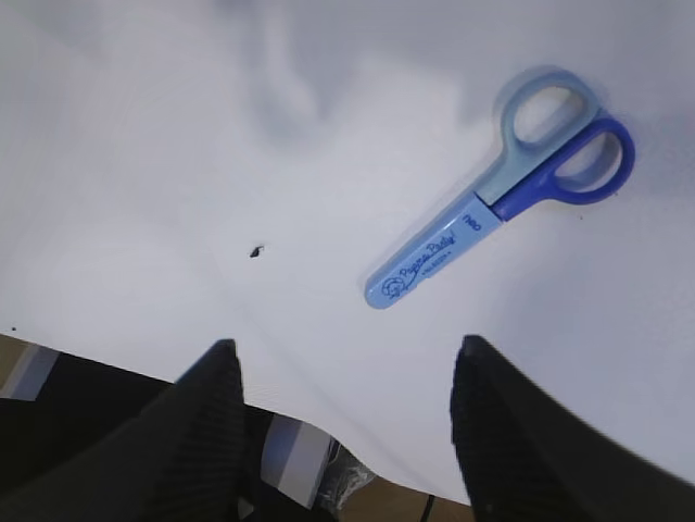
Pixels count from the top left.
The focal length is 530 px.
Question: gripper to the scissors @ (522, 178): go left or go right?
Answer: right

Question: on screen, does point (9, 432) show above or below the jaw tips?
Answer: below

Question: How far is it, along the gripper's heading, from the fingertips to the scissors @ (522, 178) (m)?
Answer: 0.096

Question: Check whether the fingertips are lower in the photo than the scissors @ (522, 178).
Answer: yes

